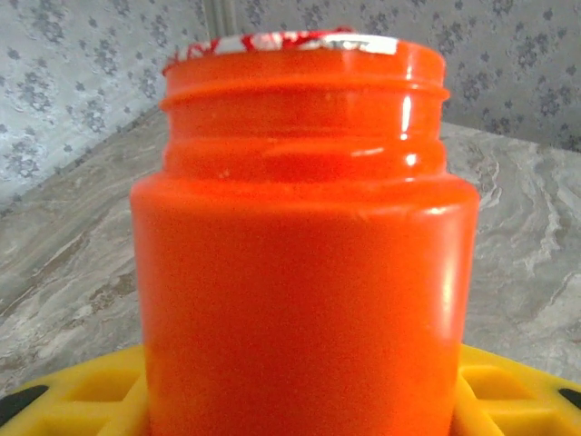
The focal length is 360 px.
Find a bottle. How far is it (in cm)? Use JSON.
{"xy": [304, 272], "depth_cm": 4.6}
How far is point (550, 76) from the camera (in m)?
0.52
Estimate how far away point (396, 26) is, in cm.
56.7
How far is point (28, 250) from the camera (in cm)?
39.1
